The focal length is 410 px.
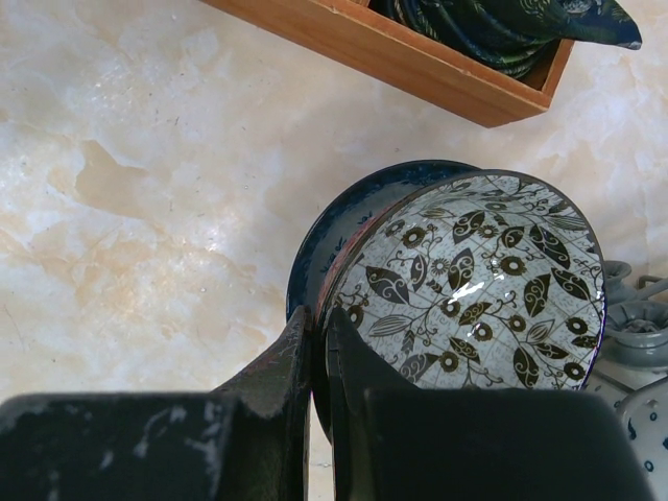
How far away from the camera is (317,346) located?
0.12m

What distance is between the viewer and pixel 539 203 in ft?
0.47

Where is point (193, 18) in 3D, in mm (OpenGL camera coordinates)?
(-66, 111, -191)

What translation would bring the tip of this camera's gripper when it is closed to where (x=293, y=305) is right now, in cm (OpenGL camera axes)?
(-1.1, 0.1, -0.5)

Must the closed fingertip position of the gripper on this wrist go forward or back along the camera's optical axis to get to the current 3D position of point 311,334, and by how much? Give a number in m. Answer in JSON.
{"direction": "back", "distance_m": 0.032}

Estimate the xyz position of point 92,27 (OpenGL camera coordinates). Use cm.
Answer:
(-11.1, 10.4, -18.6)

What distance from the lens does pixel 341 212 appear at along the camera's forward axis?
0.507 feet

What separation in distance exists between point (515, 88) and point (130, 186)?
0.591 feet

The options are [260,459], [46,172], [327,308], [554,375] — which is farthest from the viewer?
[46,172]

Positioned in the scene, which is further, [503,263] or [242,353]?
[242,353]

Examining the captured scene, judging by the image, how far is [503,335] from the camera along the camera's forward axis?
0.17 metres

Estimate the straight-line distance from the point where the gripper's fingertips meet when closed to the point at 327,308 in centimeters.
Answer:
2.7

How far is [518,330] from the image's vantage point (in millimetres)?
169

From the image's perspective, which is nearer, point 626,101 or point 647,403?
point 647,403

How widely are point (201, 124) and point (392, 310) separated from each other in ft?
0.42

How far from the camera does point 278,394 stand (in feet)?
0.23

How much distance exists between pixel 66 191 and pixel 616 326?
25.2 centimetres

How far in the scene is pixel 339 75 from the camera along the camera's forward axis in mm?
205

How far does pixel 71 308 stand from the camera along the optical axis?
20.1cm

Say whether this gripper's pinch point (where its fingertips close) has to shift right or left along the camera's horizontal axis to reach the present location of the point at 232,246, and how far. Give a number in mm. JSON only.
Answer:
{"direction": "left", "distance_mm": 48}

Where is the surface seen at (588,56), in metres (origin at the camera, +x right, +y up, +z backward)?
(0.141, 0.109, -0.224)

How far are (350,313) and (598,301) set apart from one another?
9.5 cm

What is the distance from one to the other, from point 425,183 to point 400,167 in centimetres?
1.2

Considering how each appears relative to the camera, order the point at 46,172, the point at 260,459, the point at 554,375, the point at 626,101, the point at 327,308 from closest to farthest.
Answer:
the point at 260,459 < the point at 327,308 < the point at 554,375 < the point at 46,172 < the point at 626,101

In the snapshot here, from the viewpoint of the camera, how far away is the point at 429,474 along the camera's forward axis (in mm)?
30

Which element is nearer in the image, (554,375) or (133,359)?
(554,375)

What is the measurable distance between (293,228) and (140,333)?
9.5cm
